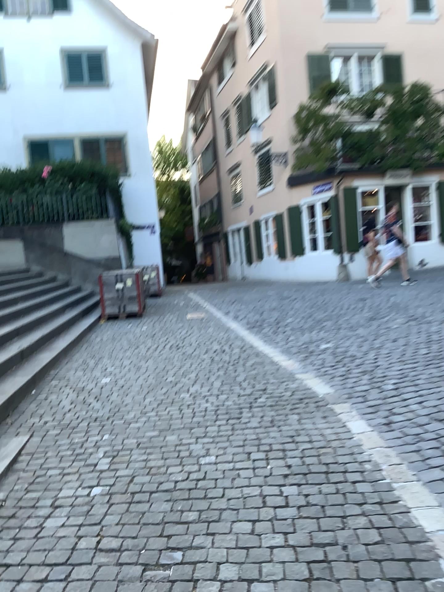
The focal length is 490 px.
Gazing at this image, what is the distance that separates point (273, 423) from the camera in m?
3.52

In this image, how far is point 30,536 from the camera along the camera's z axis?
232 centimetres

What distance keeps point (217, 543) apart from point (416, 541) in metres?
0.84

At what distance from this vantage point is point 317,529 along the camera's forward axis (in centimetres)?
222

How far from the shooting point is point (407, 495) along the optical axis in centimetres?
244

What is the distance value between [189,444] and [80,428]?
3.06 feet

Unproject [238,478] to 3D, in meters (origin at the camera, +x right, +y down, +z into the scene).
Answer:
(0.09, 1.04, 2.72)

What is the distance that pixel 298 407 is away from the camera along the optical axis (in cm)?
382

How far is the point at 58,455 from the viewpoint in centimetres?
320

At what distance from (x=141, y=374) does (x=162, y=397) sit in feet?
2.55

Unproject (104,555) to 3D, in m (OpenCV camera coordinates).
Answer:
(-0.51, 1.15, 2.15)

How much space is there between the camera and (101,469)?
2.95 meters

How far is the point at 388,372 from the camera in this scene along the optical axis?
440 cm

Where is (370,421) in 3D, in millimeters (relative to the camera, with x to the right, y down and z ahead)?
(1032, 910, 3424)

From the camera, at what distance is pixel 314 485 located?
260 cm

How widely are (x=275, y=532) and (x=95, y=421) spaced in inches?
78.2
